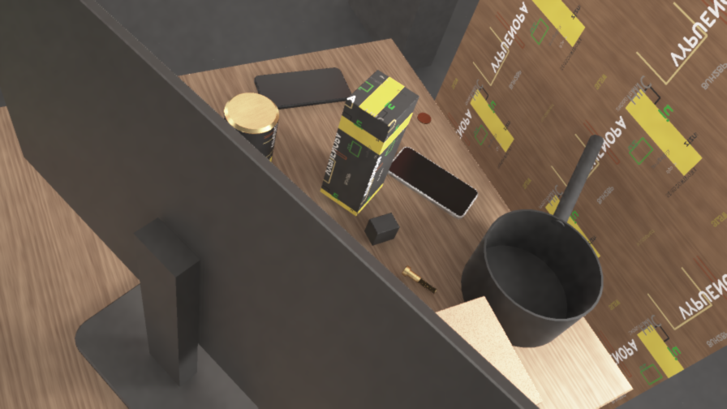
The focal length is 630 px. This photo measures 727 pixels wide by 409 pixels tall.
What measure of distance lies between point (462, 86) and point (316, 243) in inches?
40.93

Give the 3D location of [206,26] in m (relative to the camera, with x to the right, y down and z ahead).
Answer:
(-0.598, -0.678, 2.404)

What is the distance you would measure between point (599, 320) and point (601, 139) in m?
0.39

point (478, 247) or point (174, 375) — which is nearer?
point (174, 375)

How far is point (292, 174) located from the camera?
95.3 centimetres

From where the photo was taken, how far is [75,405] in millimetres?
704

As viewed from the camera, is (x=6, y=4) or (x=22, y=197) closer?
(x=6, y=4)

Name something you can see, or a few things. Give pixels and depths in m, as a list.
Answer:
- phone (432,182): 0.993 m
- pot (538,267): 0.950 m
- box (367,140): 0.814 m
- bolt (417,278): 0.883 m

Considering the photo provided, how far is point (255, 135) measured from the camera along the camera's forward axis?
0.85 meters

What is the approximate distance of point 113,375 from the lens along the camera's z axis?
2.367 feet

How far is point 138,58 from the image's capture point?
40.8 cm

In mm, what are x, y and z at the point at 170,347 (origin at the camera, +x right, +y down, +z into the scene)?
(-200, 149, 657)

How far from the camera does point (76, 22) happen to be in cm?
44.3

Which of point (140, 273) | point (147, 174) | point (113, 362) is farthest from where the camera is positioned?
point (113, 362)

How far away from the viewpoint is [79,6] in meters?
0.43

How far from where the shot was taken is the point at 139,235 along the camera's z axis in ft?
1.74

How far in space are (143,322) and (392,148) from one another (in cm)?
39.1

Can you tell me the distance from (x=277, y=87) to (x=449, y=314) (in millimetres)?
484
